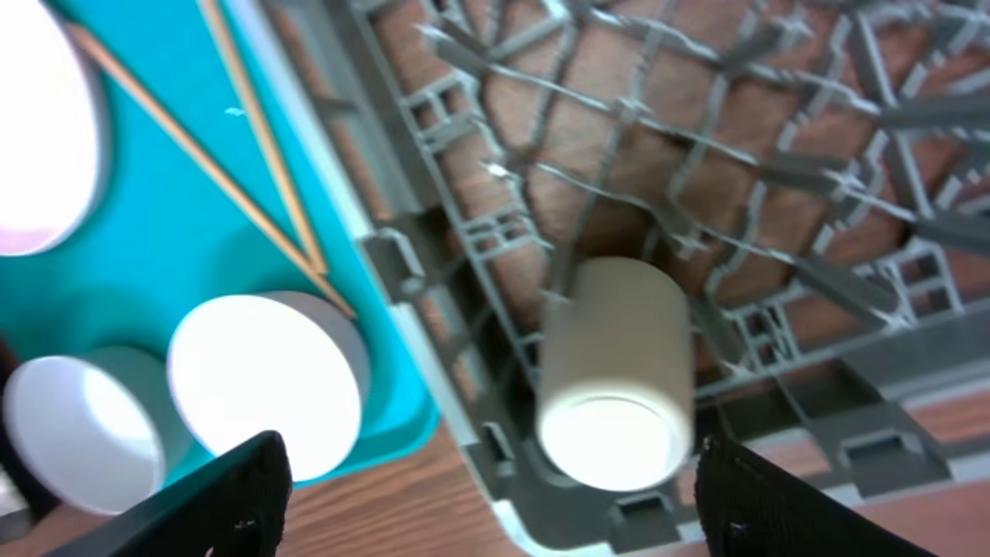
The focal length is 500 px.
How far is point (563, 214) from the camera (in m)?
0.270
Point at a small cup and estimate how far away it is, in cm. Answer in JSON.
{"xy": [616, 355], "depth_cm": 18.8}
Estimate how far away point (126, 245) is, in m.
0.338
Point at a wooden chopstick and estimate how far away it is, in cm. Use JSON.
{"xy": [87, 41], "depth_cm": 29.5}
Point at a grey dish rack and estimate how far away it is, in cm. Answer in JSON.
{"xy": [832, 393], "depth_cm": 23.2}
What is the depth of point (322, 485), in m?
0.366
